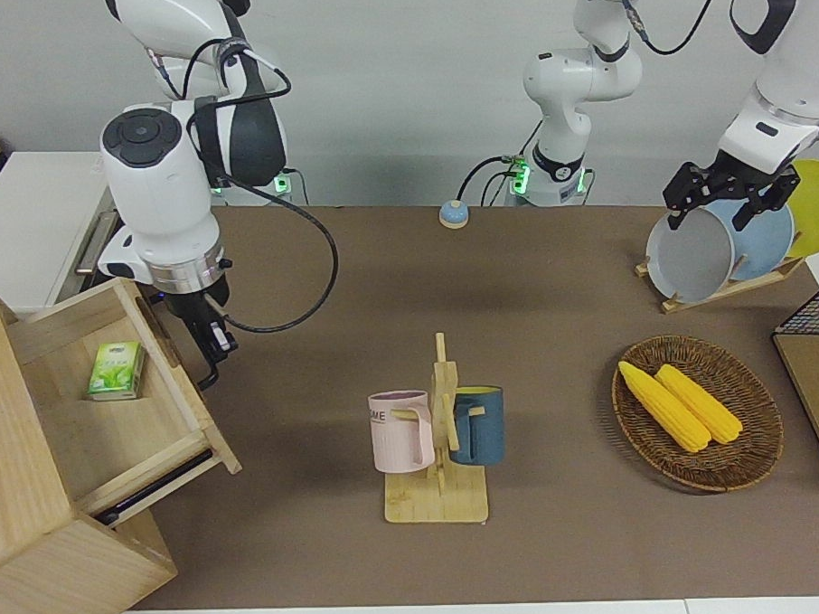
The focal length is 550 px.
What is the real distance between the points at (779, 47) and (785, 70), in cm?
2.7
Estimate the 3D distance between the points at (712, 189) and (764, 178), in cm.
6.0
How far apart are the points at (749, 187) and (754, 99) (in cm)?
12.9
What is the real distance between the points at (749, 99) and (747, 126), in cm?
3.6
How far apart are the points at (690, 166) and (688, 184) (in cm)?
2.3
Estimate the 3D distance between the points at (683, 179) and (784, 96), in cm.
14.5
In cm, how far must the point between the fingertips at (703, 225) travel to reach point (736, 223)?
4.3
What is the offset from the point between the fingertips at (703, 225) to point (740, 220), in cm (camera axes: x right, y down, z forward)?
4.4, -0.6, -1.3
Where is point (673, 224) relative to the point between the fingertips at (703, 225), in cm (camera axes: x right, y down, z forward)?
-4.9, 0.1, -1.2
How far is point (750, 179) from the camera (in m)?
0.652
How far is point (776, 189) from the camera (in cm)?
71.1
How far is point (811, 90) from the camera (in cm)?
55.2
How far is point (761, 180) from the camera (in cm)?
65.1
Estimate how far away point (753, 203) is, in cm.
71.4
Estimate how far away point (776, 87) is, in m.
0.572
